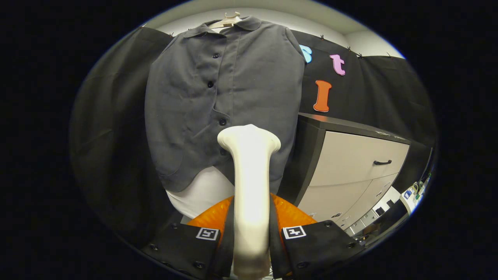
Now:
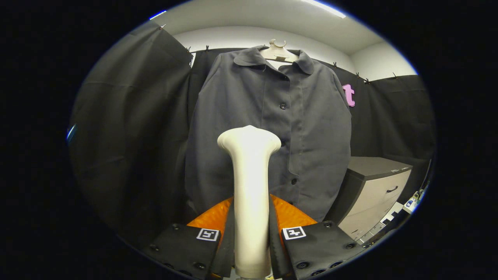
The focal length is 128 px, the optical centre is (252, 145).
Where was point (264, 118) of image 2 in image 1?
[197, 68]
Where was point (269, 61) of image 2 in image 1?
[214, 29]
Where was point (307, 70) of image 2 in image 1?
[250, 28]
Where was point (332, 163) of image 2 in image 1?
[273, 106]
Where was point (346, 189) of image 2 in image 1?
[303, 142]
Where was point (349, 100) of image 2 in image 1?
[338, 69]
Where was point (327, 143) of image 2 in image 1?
[264, 84]
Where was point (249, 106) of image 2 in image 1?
[187, 62]
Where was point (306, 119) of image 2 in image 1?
[239, 62]
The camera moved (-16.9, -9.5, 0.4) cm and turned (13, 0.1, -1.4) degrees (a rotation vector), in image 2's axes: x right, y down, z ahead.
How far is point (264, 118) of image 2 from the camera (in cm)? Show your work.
Same point in image 1: (197, 68)
Lens distortion: too large to triangulate
Estimated depth ≈ 29.9 cm
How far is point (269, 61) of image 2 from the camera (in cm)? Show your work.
Same point in image 1: (214, 29)
Lens distortion: too large to triangulate
Estimated depth ≈ 30.9 cm
